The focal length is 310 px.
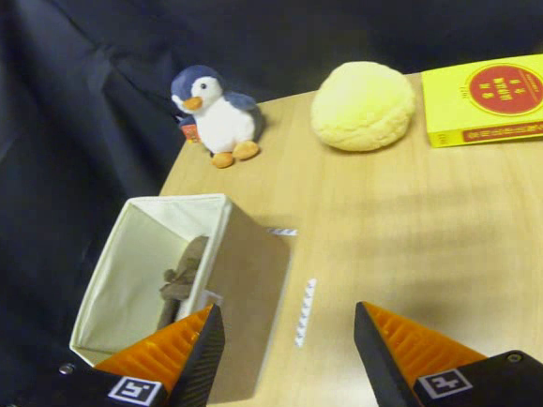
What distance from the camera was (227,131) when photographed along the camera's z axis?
58.1cm

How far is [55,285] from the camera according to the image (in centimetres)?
77.6

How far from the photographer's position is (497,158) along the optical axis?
0.357 metres

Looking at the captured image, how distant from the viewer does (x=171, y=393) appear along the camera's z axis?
7.7cm

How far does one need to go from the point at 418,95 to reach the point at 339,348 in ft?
1.643

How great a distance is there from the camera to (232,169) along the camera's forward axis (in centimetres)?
63.8

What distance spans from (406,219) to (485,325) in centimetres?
19.7

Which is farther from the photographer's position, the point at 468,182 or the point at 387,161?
the point at 387,161

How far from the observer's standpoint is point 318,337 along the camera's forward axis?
360mm

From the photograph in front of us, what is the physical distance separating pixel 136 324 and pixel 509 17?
92.5 centimetres

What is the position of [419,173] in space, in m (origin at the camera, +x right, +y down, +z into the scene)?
(0.218, -0.048, 0.416)

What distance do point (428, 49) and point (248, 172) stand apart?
1.594 ft

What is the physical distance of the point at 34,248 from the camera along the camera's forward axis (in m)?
0.725

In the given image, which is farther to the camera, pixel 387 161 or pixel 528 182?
pixel 387 161

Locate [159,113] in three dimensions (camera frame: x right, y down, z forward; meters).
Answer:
(-0.403, -0.360, 1.009)

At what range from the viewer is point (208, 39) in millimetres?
705

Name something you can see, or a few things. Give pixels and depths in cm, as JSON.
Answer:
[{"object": "open cream fabric storage box", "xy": [240, 275], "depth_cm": 33.0}, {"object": "yellow round cushion", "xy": [363, 104], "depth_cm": 40.8}, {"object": "short white strip", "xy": [305, 310], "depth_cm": 39.0}, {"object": "table", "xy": [426, 230], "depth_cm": 36.9}, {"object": "plush penguin", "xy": [219, 112], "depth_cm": 56.0}, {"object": "yellow book", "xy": [501, 97], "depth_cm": 34.9}]

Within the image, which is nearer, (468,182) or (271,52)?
(468,182)
